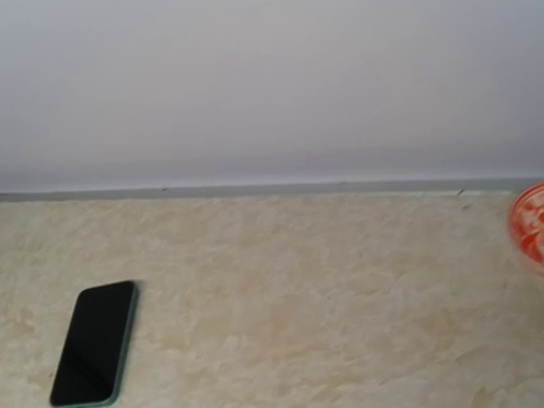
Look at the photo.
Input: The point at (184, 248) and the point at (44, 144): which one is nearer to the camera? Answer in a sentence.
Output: The point at (184, 248) sits closer.
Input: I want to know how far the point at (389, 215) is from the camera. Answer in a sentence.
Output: I'd say 55.5 cm.
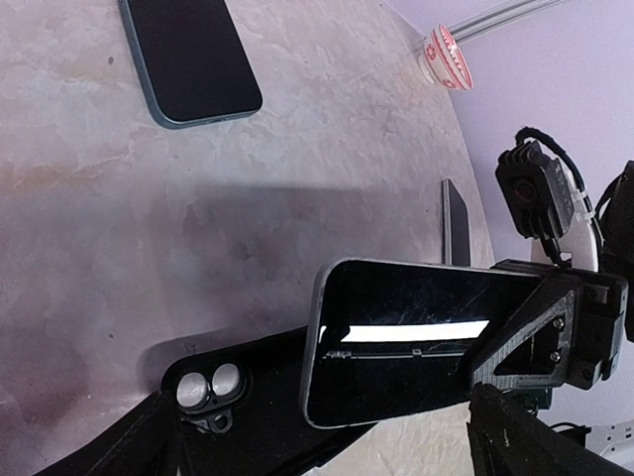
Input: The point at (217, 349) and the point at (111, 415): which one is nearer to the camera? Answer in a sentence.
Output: The point at (111, 415) sits closer.
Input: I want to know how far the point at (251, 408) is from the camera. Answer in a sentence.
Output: I'd say 14.8 cm.
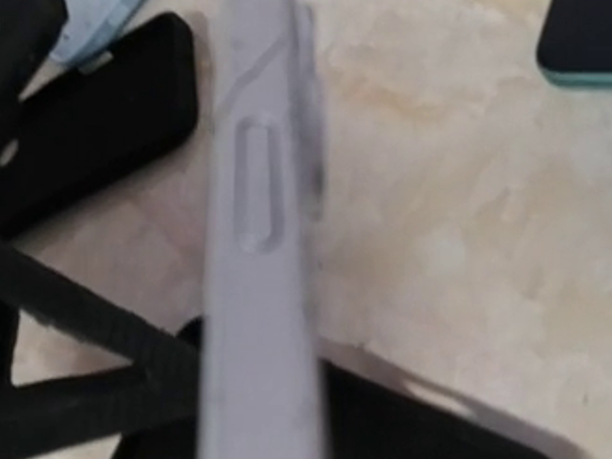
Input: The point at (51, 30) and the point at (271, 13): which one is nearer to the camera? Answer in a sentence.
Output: The point at (271, 13) sits closer.
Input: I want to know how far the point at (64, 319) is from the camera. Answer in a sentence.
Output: I'd say 21.9 cm.
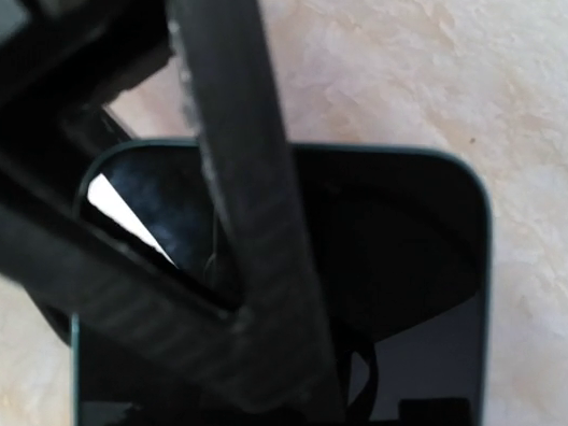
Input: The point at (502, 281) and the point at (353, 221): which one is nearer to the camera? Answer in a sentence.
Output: The point at (353, 221) sits closer.
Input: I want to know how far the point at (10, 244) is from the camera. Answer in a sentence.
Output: I'd say 6.4 cm.
